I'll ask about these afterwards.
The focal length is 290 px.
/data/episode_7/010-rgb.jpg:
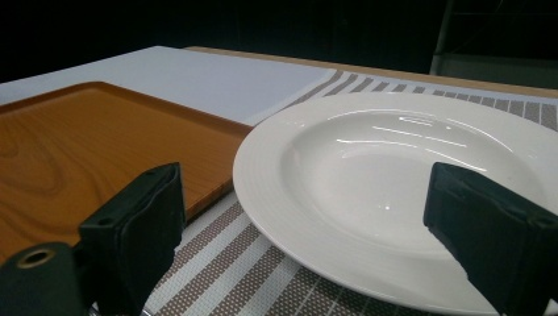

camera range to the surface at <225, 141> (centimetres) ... 27.7
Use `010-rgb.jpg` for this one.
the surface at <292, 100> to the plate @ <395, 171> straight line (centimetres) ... 17.9
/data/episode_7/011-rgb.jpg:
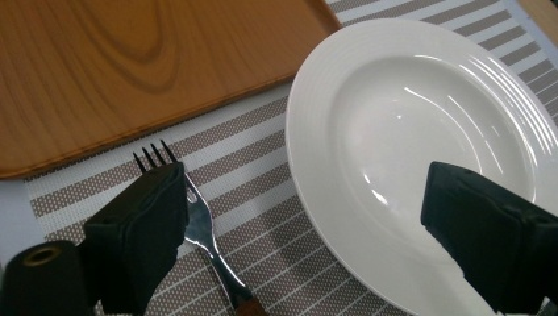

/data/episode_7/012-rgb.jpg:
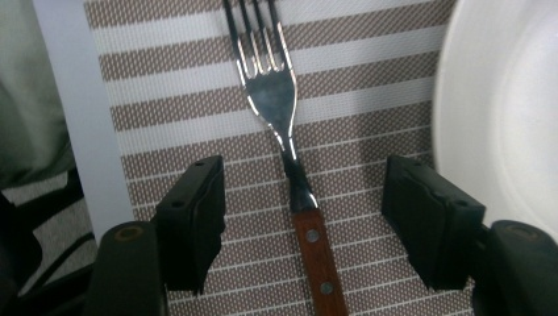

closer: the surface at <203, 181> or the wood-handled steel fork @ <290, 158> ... surface at <203, 181>
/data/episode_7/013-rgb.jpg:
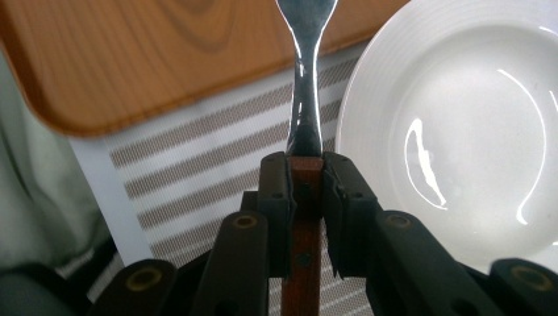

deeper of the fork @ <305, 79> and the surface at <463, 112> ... surface at <463, 112>
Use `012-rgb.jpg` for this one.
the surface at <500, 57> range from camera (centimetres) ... 11.1
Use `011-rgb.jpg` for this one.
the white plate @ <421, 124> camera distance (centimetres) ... 22.5
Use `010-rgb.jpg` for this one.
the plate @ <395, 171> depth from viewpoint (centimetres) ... 21.2
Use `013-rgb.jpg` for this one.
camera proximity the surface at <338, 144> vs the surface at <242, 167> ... surface at <338, 144>
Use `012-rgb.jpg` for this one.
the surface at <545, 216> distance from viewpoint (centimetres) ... 13.9
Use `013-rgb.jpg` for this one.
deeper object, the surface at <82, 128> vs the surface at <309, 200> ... surface at <82, 128>
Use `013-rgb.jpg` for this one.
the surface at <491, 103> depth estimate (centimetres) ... 19.8
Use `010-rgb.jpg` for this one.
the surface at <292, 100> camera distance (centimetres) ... 35.6
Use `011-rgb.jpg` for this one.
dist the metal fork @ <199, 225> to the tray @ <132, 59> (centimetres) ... 12.5
